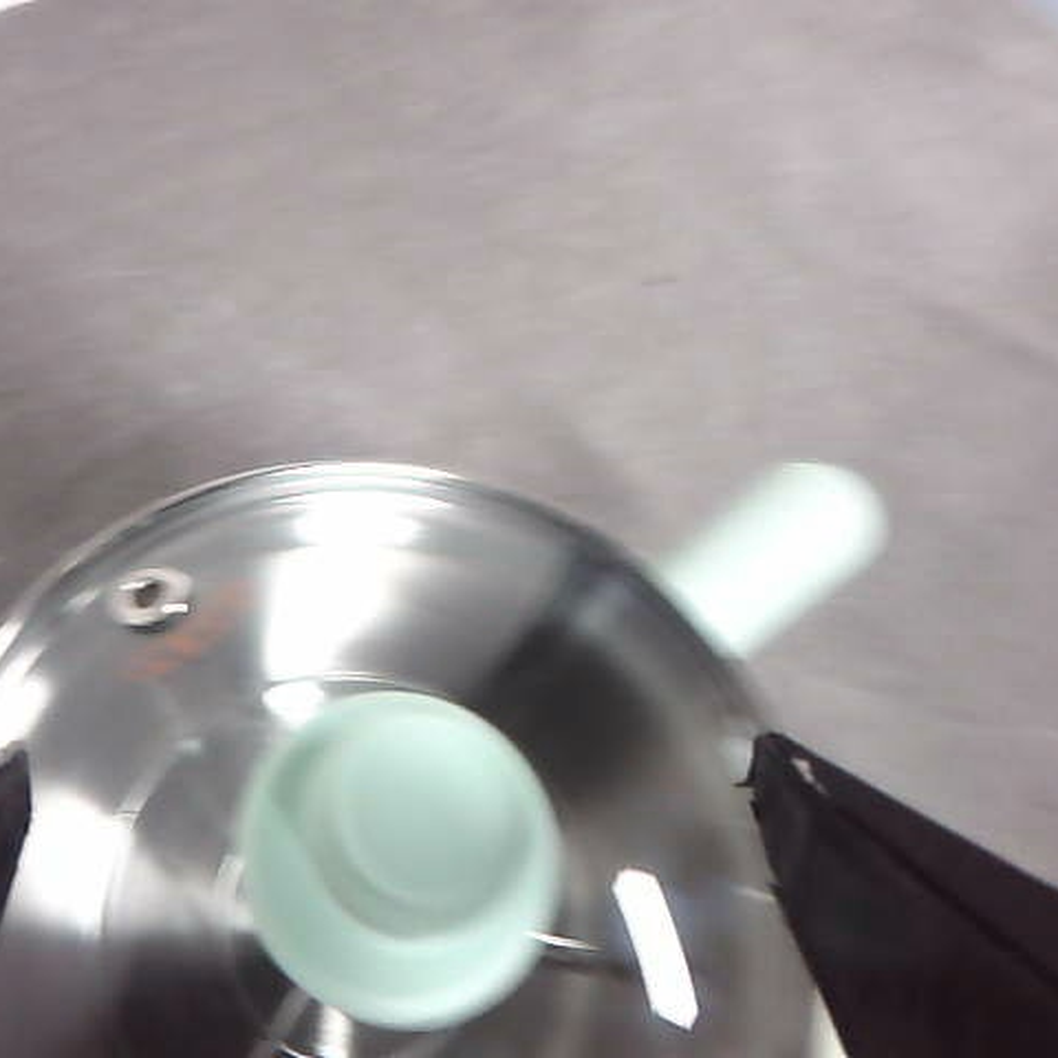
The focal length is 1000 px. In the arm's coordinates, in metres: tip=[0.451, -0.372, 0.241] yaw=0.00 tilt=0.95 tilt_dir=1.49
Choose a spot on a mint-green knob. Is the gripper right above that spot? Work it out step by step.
Mint-green knob: pixel (400, 827)
Spot straight below the gripper: (389, 810)
Offset right in the picture ≈ 0.002 m
Offset up in the picture ≈ -0.002 m
Picture right, in the arm's axes = (cos(yaw), sin(yaw)) = (cos(0.00), sin(0.00)) = (1.000, 0.000)
Picture up, in the arm's axes = (-sin(yaw), cos(yaw)) = (0.000, 1.000)
Move = offset right * picture right + offset up * picture up = 0.002 * (1.000, 0.000) + (-0.002) * (0.000, 1.000) = (0.002, -0.002) m
Target = tip + move = (0.451, -0.372) + (0.002, -0.002) = (0.453, -0.374) m
Length of the move = sqrt(0.002^2 + (-0.002)^2) = 0.003 m
Lined up (within 0.02 m)? 0.003 < 0.02, so yes
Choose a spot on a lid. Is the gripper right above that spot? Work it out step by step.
Lid: pixel (389, 640)
Spot straight below the gripper: (389, 810)
Offset right in the picture ≈ 0.007 m
Offset up in the picture ≈ 0.055 m
Picture right, in the arm's axes = (cos(yaw), sin(yaw)) = (cos(0.00), sin(0.00)) = (1.000, 0.000)
Picture up, in the arm's axes = (-sin(yaw), cos(yaw)) = (0.000, 1.000)
Move = offset right * picture right + offset up * picture up = 0.007 * (1.000, 0.000) + 0.055 * (0.000, 1.000) = (0.007, 0.055) m
Target = tip + move = (0.451, -0.372) + (0.007, 0.055) = (0.458, -0.317) m
Length of the move = sqrt(0.007^2 + 0.055^2) = 0.055 m
Lined up (within 0.02 m)? 0.055 >= 0.02, so no
